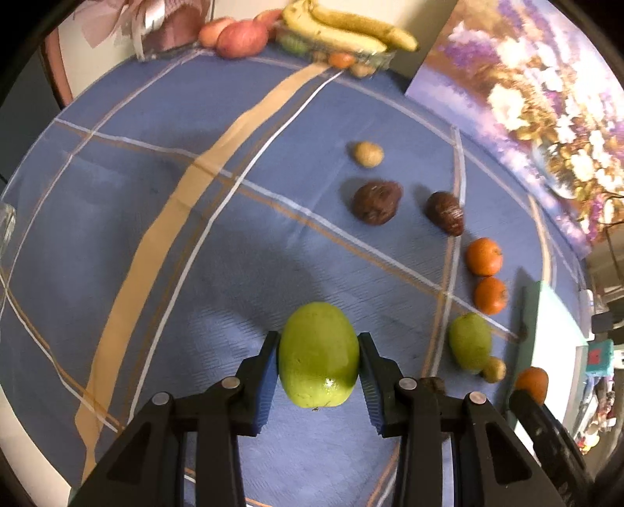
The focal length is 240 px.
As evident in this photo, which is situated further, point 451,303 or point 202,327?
point 451,303

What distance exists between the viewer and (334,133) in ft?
0.67

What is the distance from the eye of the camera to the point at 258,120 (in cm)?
19.0

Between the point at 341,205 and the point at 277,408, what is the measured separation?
15.2 centimetres

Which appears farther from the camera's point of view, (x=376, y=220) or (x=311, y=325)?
(x=376, y=220)

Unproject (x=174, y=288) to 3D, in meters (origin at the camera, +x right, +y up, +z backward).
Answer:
(-0.092, -0.009, -0.137)

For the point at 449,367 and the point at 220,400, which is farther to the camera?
the point at 449,367

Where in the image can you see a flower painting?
(526,97)

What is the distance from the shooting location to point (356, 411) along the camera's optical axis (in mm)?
141

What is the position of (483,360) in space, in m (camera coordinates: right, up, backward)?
(0.130, -0.067, -0.143)

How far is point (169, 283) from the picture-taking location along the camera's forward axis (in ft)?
0.45

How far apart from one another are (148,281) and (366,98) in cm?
30.9

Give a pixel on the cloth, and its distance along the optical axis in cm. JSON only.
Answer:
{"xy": [155, 218], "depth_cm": 14.5}

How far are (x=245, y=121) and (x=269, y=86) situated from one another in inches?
3.01

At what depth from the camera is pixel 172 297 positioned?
135 millimetres

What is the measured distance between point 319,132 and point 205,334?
20.0 cm

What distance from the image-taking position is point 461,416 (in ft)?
0.20

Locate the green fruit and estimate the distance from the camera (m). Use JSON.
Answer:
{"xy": [318, 355], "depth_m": 0.095}

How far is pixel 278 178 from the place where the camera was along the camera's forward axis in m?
0.18

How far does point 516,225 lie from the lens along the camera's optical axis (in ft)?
0.79
